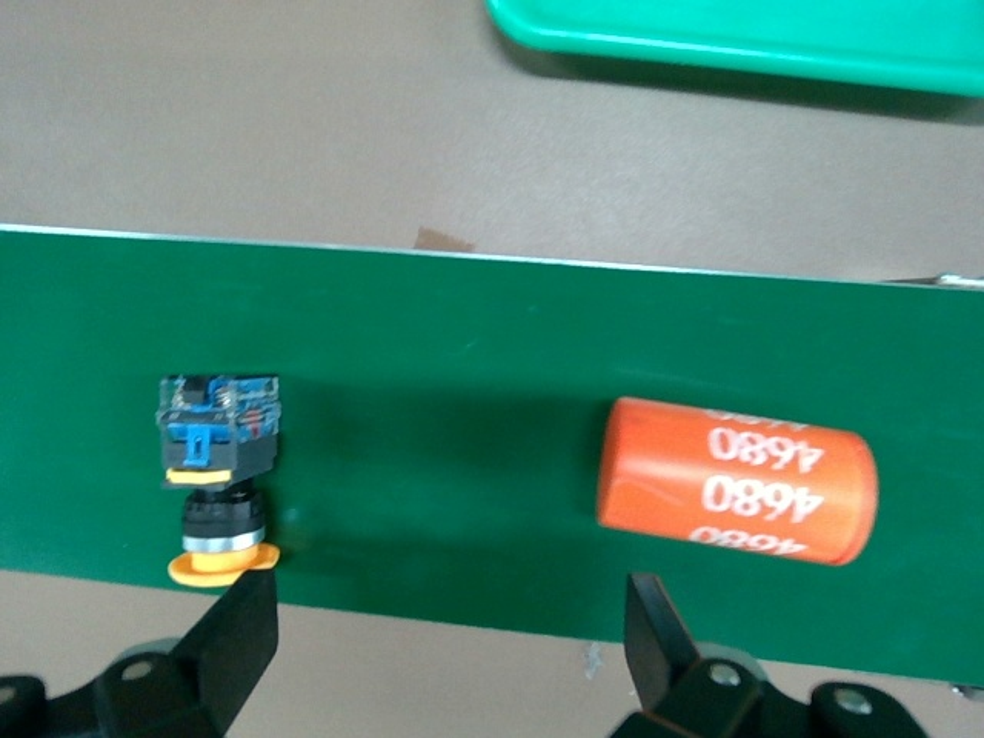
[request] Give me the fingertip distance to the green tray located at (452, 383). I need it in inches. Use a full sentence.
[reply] From the fingertips, the distance to the green tray located at (452, 383) comes to 3.4 in.
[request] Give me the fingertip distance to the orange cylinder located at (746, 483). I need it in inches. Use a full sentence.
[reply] From the fingertips, the distance to the orange cylinder located at (746, 483) comes to 3.6 in.
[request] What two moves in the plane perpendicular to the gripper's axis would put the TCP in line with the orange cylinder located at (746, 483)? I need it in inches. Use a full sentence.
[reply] To line the gripper up with the orange cylinder located at (746, 483) in its own frame, it should move 3.4 in right and 0.9 in up.
